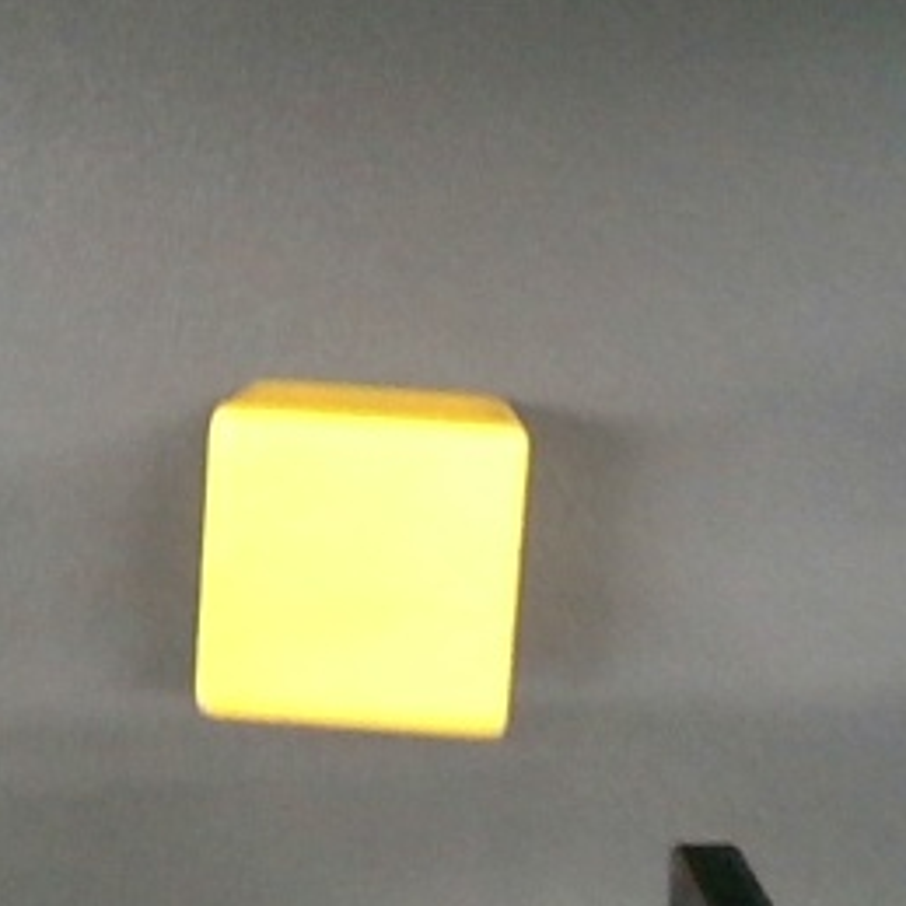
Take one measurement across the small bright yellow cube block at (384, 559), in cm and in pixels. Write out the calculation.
Real size ≈ 4.9 cm
Endpoints: (204, 546), (518, 570)
Size in the image = √((518 − 204)² + (570 − 546)²) = 315 px
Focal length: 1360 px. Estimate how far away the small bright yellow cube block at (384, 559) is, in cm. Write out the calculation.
Distance from the camera = focal length × real size / size in the image = 1360 × 4.9 / 315 = 21.2 cm
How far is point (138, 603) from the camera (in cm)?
26.6
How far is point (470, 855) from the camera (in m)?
0.269
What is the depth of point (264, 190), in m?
0.257
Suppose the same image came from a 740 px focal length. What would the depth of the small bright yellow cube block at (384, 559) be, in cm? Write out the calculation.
Distance from the camera = focal length × real size / size in the image = 740 × 4.9 / 315 = 11.5 cm
